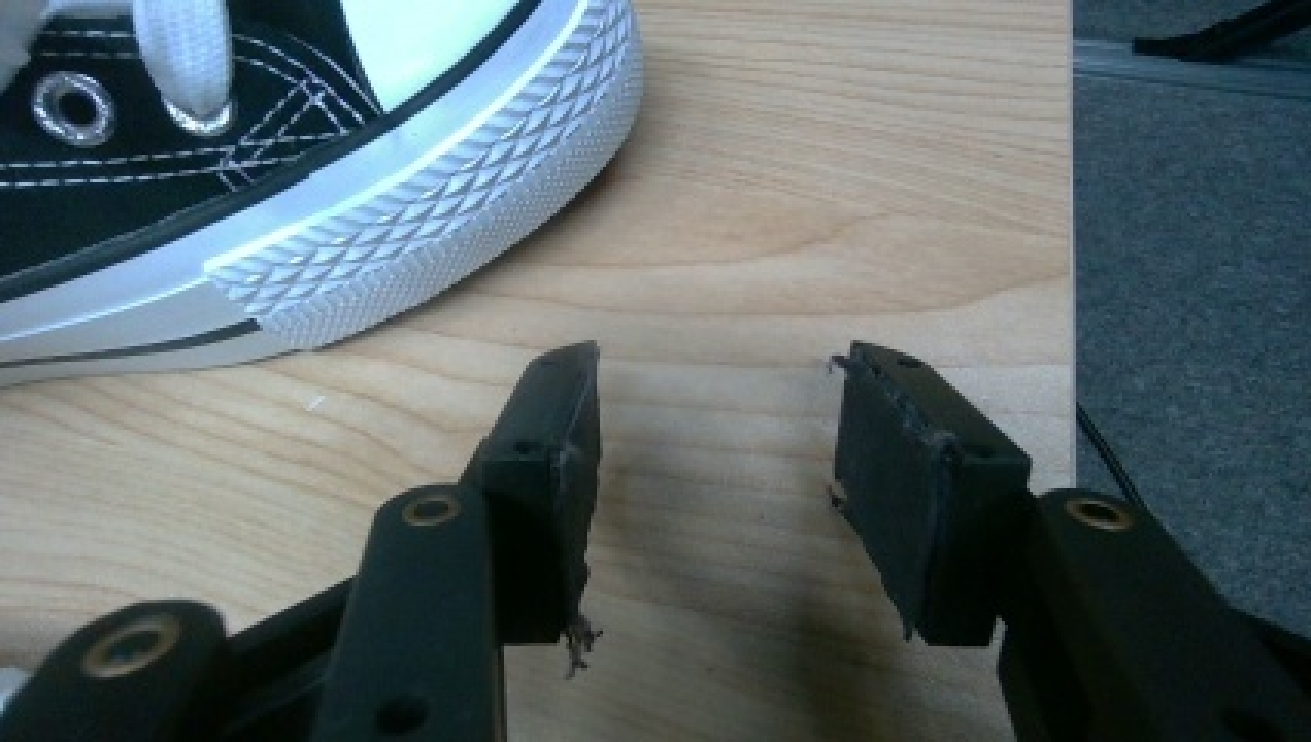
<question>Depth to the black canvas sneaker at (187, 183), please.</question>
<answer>103 millimetres</answer>
